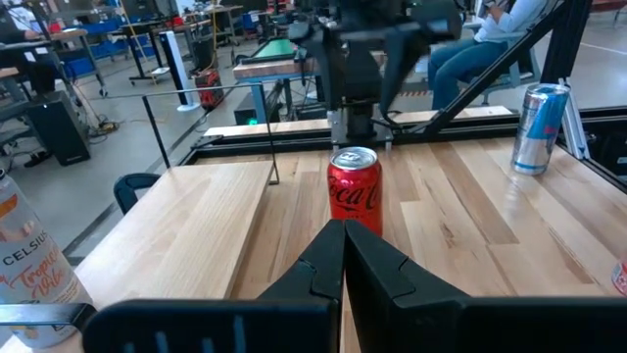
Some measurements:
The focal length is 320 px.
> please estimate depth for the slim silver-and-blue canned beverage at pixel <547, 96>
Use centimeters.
45.0 centimeters
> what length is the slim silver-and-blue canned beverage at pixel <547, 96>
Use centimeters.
13.8 centimeters
